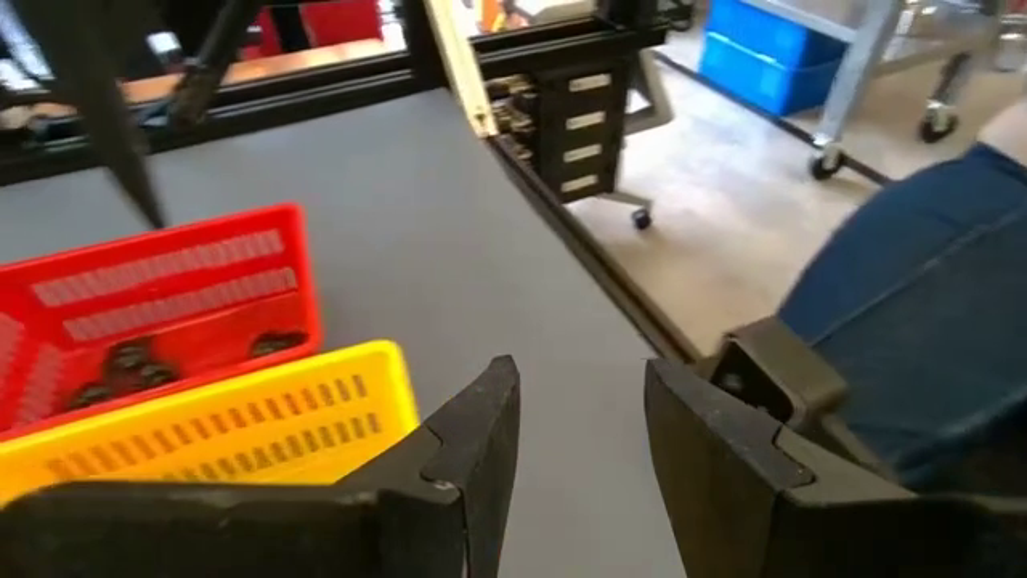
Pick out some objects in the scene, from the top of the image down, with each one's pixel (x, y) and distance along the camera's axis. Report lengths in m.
- metal cart: [960, 32], 1.885 m
- dark metal part: [68, 36], 0.119 m
- blue plastic bin: [787, 42], 2.083 m
- blue plastic bin: [750, 76], 2.273 m
- red plastic basket: [217, 299], 0.298 m
- dark metal part: [267, 344], 0.282 m
- dark metal part: [132, 355], 0.277 m
- dark metal part: [153, 374], 0.269 m
- dark metal part: [92, 394], 0.262 m
- yellow plastic basket: [318, 419], 0.225 m

